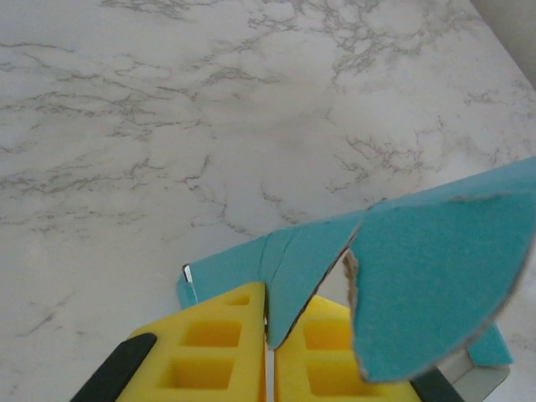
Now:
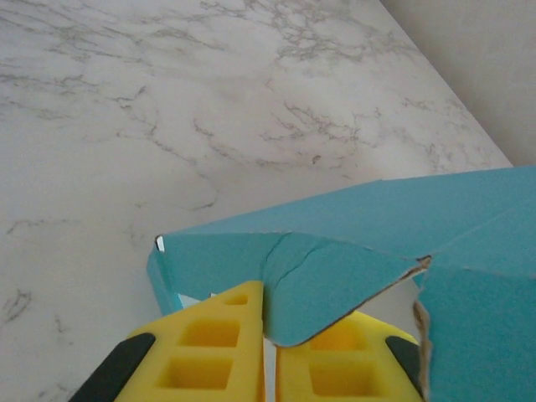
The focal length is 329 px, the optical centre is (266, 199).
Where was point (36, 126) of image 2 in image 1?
[117, 235]
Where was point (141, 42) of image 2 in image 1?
[196, 96]
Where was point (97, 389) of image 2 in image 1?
on the gripper
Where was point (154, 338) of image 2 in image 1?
on the gripper
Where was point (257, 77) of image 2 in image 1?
[316, 110]
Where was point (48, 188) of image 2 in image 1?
[141, 306]
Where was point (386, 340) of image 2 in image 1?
on the gripper
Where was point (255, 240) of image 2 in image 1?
moved
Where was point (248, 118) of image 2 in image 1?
[312, 168]
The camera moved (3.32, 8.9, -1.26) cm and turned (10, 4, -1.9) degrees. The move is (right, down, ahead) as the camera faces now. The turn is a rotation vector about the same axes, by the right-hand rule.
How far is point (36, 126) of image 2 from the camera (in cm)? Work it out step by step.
In image 1: (117, 235)
Lens distortion: small
With the camera's turn undone = (117, 235) rotated by (-10, -4, 1.9) degrees = (80, 291)
Parallax in y = 291 - 126 = 165 px
Pixels from centre = 291 - 199 = 92 px
Depth = (focal length * move down - pixels from centre * move ahead) / parallax = (329 * 8.9 - 92 * (-1.26)) / 165 = (2928.1 - (-115.92)) / 165 = 3044.02 / 165 = 18.4 cm
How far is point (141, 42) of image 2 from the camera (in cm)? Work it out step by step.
In image 1: (196, 96)
Lens distortion: small
With the camera's turn undone = (196, 96) rotated by (-10, -4, 1.9) degrees = (177, 153)
Parallax in y = 153 - 42 = 111 px
Pixels from centre = 153 - 199 = -46 px
Depth = (focal length * move down - pixels from centre * move ahead) / parallax = (329 * 8.9 - (-46) * (-1.26)) / 111 = (2928.1 - 57.96) / 111 = 2870.14 / 111 = 25.9 cm
